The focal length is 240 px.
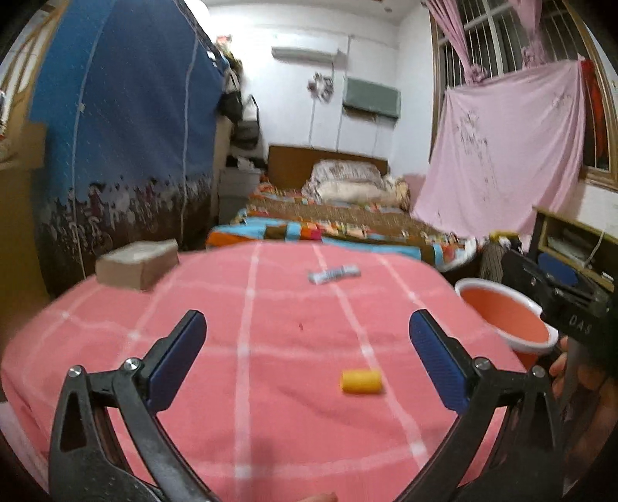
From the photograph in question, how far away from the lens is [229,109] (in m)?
1.754

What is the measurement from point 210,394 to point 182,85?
4.660ft

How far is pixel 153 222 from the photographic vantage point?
0.949 meters

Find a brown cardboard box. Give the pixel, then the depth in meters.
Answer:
[137, 263], 0.243 meters

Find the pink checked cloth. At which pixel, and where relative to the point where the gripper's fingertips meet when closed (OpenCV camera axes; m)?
(270, 348), offset (-0.028, 0.050, 0.054)

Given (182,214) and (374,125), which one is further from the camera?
(374,125)

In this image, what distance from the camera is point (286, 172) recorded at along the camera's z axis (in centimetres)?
259.9

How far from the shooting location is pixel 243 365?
0.538ft

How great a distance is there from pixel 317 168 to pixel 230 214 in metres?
1.018

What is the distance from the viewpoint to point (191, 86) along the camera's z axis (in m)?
1.067

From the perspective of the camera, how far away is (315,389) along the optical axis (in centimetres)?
14.9

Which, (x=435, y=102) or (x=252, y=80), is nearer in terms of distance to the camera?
(x=435, y=102)

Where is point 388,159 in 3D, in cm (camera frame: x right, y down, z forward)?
(105.0, -109.0, 272.6)

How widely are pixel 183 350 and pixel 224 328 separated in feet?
0.419

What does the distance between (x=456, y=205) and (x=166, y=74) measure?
1985 millimetres

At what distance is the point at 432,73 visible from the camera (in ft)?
5.354

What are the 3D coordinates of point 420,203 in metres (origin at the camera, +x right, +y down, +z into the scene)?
(0.994, -0.367, 1.861)

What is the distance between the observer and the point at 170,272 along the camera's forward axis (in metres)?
0.301

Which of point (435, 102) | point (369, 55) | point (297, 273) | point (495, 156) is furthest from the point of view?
point (369, 55)

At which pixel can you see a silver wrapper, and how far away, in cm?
(334, 273), 33.1 cm
